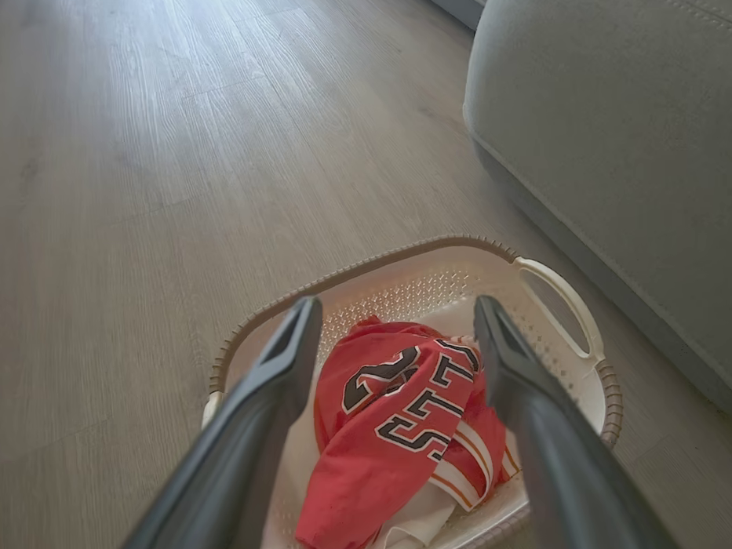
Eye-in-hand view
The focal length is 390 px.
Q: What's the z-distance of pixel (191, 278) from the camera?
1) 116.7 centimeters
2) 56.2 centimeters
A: 2) 56.2 centimeters
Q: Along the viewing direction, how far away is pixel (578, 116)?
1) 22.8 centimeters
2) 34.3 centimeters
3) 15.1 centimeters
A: 2) 34.3 centimeters
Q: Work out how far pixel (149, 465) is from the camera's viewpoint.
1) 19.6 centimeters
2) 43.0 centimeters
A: 2) 43.0 centimeters
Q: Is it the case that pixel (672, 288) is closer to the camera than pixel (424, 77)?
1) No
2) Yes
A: 2) Yes
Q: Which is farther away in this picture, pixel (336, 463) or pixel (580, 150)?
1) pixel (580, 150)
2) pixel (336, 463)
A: 1) pixel (580, 150)
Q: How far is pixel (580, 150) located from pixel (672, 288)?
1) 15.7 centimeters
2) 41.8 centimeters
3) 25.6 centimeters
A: 1) 15.7 centimeters
